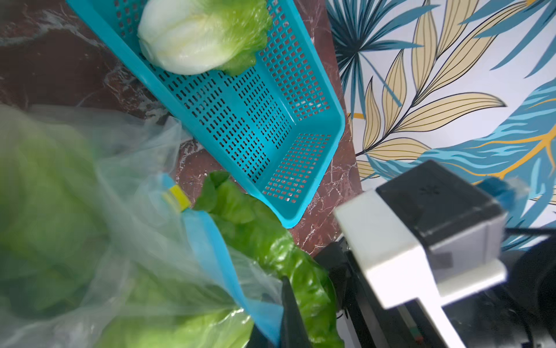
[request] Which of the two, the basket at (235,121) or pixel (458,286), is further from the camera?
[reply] Farther: the basket at (235,121)
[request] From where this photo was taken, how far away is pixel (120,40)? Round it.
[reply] Its depth is about 17 cm.
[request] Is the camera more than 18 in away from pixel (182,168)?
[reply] no
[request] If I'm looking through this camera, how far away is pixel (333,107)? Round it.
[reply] It's 40 cm away.
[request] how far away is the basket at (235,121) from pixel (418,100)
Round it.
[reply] Around 50 cm.
